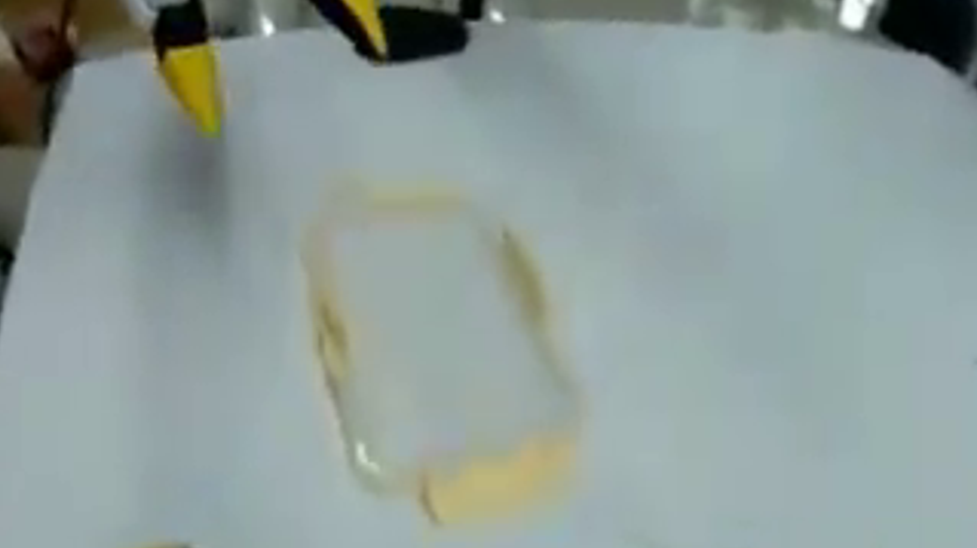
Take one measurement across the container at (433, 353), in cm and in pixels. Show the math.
Physical size ≈ 11.9 cm
Opposite edges: (324, 382), (550, 312)
Size in pixels = √((550 - 324)² + (382 - 312)²) = 237 px
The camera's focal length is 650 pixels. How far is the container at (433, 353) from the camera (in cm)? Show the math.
Distance = focal length × physical size / size in pixels = 650 × 11.9 / 237 = 32.6 cm
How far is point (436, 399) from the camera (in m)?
0.289
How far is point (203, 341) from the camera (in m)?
0.301
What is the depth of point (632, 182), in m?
0.423
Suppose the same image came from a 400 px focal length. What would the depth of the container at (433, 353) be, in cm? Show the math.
Distance = focal length × physical size / size in pixels = 400 × 11.9 / 237 = 20.1 cm
